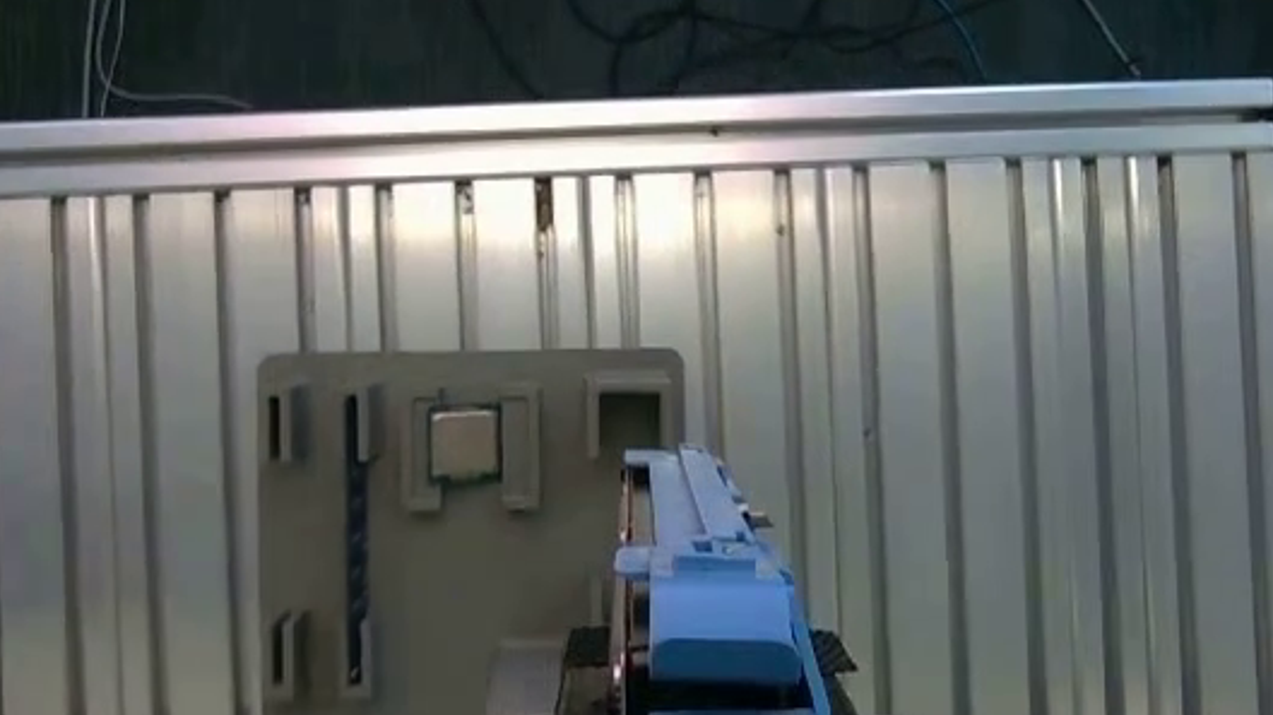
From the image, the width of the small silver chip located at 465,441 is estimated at 3.2 cm.
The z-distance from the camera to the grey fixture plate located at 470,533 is 46.6 cm.
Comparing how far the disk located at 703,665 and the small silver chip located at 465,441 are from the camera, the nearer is the disk.
